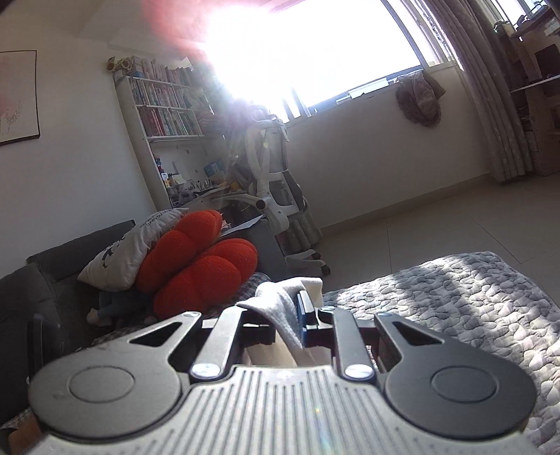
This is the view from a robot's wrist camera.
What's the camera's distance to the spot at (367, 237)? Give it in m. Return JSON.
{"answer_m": 1.93}
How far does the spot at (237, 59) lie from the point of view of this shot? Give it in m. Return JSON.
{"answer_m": 2.22}
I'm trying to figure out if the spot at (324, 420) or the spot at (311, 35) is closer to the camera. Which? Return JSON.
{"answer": "spot at (324, 420)"}
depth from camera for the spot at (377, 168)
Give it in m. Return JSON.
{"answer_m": 2.10}
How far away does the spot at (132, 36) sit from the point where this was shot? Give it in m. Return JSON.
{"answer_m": 1.54}
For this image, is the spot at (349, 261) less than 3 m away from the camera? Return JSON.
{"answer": true}
